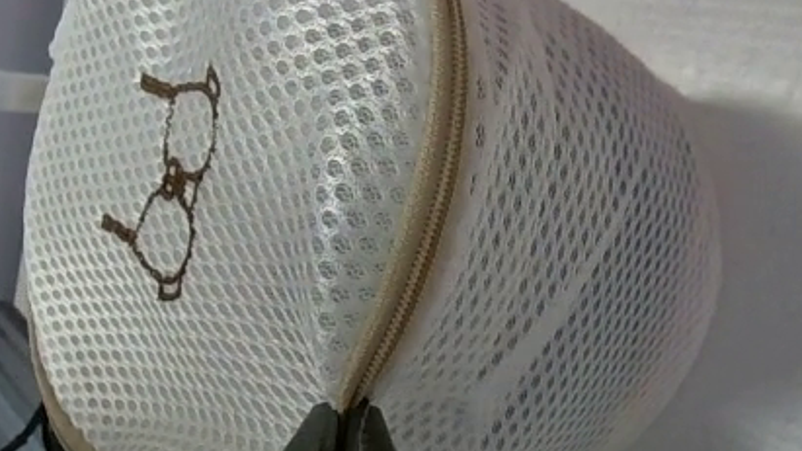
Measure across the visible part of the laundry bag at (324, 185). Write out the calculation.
True size ≈ 18.4 cm
Opposite edges: (28, 212), (702, 151)
Apparent size = sqrt((702 - 28)^2 + (212 - 151)^2) = 677 px
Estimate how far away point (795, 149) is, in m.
0.224
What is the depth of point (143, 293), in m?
0.182
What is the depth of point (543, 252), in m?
0.157
